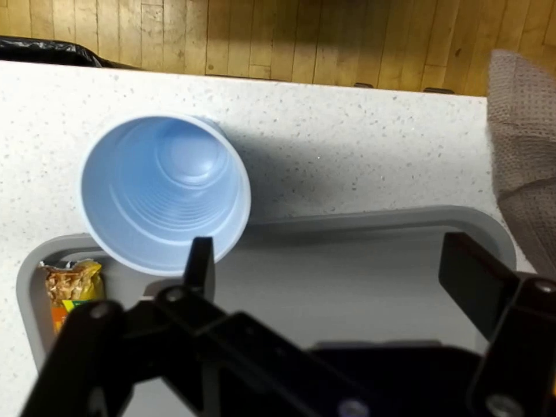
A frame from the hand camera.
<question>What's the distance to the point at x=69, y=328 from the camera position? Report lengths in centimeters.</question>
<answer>9.9cm.</answer>
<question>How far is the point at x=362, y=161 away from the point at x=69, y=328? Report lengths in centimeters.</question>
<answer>26.7cm.</answer>
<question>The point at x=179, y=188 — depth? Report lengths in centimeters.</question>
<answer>32.2cm.</answer>
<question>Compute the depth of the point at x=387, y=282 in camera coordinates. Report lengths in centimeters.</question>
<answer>36.2cm.</answer>
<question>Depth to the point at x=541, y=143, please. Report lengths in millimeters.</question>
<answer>317mm.</answer>
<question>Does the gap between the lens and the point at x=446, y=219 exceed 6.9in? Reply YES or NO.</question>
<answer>YES.</answer>
